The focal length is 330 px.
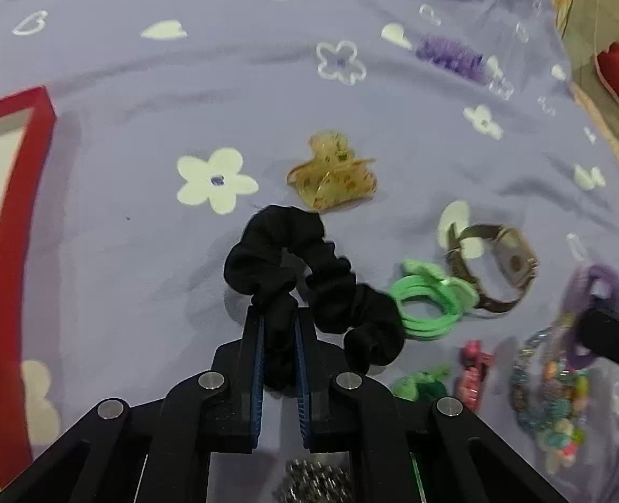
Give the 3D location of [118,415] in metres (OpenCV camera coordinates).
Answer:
(-0.045, 0.041, 0.063)

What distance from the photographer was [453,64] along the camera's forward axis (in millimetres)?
264

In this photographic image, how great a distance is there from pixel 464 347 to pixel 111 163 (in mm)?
211

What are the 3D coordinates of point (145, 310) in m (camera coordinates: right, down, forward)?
(-0.069, 0.026, 0.126)

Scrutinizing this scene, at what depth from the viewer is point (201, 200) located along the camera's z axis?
0.155m

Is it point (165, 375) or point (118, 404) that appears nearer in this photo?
point (118, 404)

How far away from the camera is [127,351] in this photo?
0.116 m

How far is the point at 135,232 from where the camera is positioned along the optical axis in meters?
0.139

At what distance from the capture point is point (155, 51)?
187 millimetres

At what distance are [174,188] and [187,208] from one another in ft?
0.046

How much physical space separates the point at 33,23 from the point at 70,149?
17.8 centimetres

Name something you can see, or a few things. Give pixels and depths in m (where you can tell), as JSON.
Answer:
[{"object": "black scrunchie", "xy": [292, 256], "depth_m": 0.132}, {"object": "watch", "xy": [495, 267], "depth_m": 0.184}, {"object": "bead bracelet", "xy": [543, 389]}, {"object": "red-rimmed tray", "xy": [20, 224], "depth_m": 0.114}]

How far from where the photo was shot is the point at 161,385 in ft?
0.373

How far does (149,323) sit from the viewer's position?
0.124 m

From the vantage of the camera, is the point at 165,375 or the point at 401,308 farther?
the point at 401,308

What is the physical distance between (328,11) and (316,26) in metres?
0.049

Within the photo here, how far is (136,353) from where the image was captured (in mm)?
116

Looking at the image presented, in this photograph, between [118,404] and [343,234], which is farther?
[343,234]
